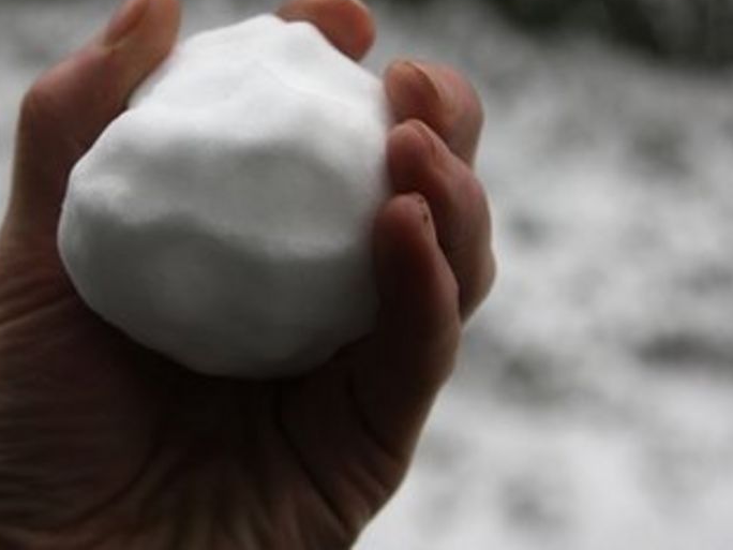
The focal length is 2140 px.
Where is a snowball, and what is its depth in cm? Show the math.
Pixel: (236, 204)
Endpoints: (170, 356), (312, 26)
Size in pixels = sqrt((312 - 170)^2 + (356 - 26)^2) = 359 px
Physical size ≈ 7.7 cm
Depth = focal length * physical size / size in pixels = 2140 * 7.7 / 359 = 45.9 cm
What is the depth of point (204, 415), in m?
0.50
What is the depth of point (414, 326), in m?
0.45
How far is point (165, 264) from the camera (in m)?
0.46
